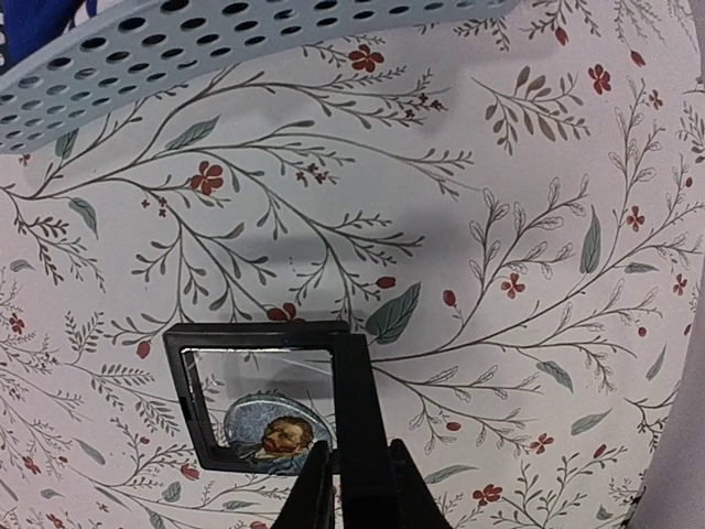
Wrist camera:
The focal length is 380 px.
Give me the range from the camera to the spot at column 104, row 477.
about 183 millimetres
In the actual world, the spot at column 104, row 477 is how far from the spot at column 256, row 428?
about 163 millimetres
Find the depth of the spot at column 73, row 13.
about 75 millimetres
